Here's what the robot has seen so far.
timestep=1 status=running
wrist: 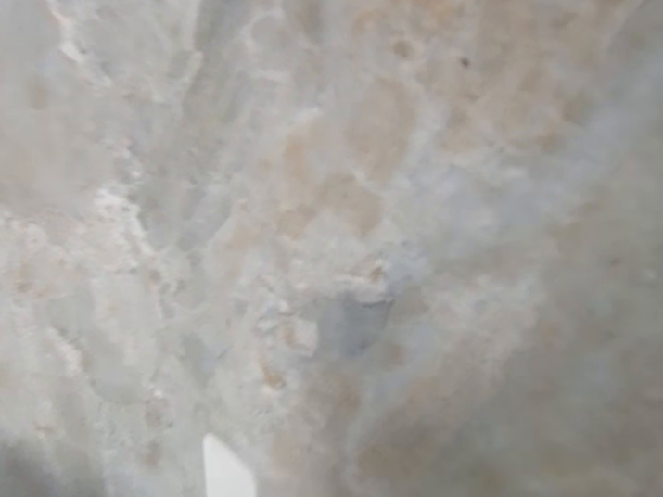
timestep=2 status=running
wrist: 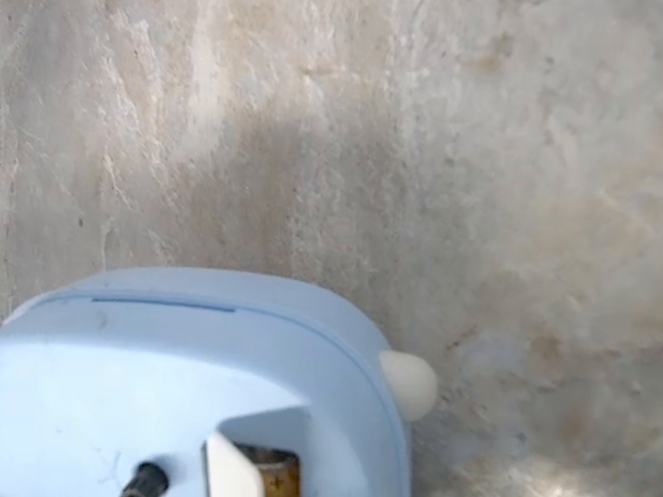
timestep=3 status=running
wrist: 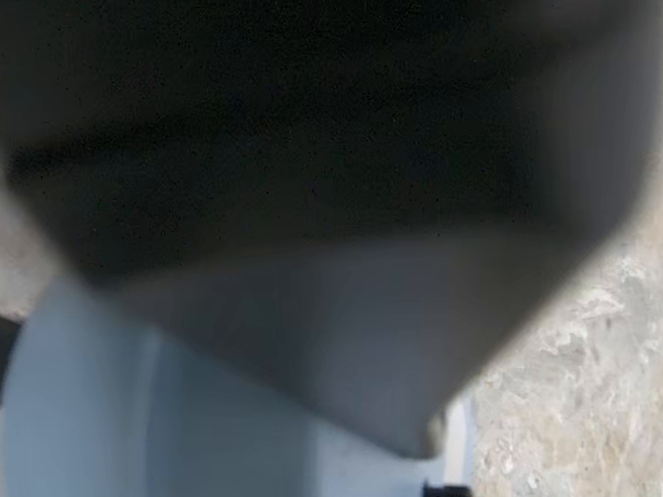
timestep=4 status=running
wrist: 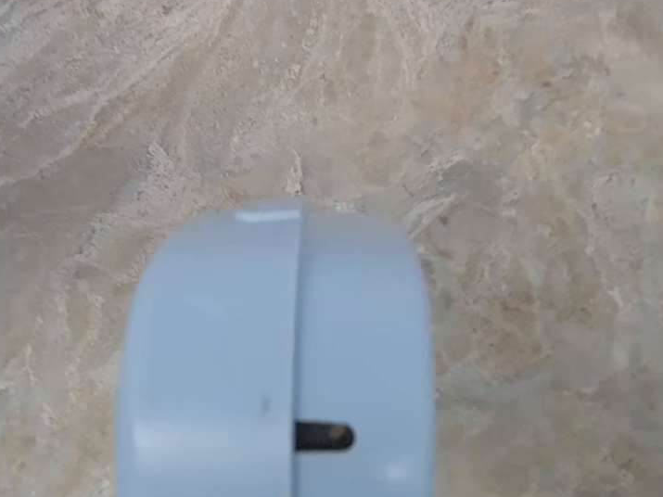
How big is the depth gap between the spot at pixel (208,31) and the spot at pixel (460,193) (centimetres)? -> 5.3 centimeters
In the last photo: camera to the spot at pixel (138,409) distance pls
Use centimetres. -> 7.1 centimeters
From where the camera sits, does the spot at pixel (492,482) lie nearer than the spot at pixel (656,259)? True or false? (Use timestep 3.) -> true
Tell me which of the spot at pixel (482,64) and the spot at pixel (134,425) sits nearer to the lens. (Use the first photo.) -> the spot at pixel (482,64)
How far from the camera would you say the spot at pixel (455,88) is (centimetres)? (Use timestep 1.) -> 9.8 centimeters
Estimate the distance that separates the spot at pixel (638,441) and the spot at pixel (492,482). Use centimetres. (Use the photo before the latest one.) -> 10.2 centimeters
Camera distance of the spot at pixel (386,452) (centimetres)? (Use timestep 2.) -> 10.2 centimeters
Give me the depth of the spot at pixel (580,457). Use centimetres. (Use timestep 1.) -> 9.4 centimeters
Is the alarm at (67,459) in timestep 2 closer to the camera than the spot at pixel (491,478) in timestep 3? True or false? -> true
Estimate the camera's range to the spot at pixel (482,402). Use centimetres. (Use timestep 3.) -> 24.5 centimeters
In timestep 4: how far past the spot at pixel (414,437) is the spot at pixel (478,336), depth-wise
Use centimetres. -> 22.8 centimeters
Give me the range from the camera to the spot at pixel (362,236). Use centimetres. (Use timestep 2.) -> 14.2 centimeters
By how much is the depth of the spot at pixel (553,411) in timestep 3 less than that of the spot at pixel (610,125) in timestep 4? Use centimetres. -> 7.7 centimeters
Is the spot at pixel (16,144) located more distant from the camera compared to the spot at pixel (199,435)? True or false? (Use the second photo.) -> true
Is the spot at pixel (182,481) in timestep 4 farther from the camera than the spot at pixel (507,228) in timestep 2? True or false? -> false
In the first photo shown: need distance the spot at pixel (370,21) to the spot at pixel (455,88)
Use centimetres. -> 1.8 centimeters
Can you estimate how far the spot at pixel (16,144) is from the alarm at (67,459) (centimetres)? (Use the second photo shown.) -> 17.5 centimeters
